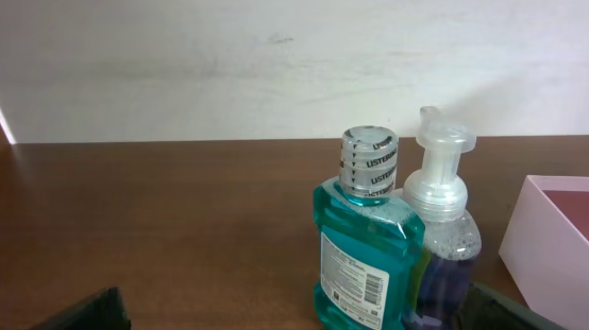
Input: Looking at this frame, how far are the fingertips from the teal mouthwash bottle located at x=371, y=227? A rough figure will do.
Output: Estimated at 0.11 metres.
